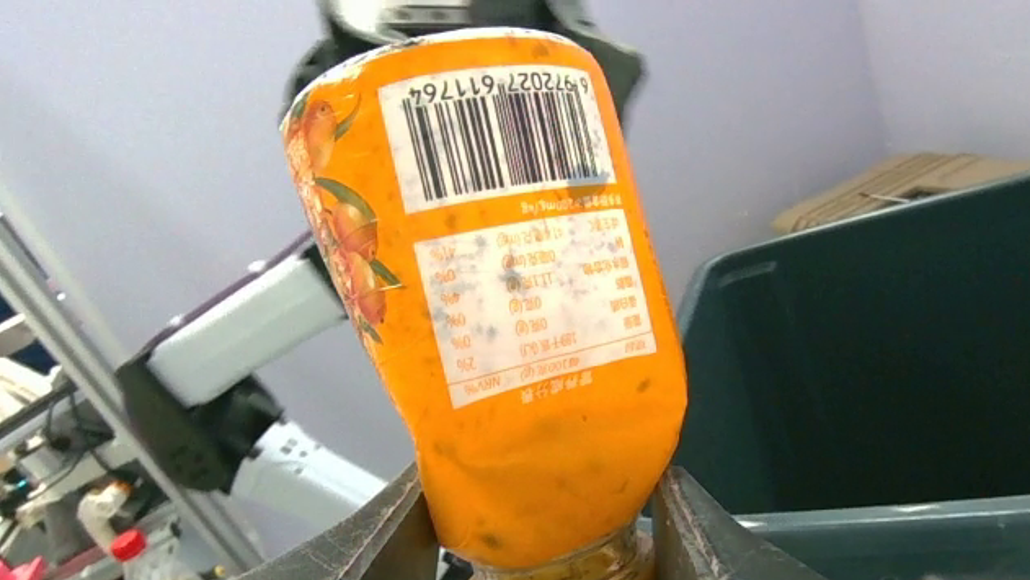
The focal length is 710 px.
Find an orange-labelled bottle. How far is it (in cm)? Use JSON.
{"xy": [457, 159], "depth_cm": 11.1}
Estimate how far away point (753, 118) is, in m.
0.93
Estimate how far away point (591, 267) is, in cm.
12.1
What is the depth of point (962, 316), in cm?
43.7
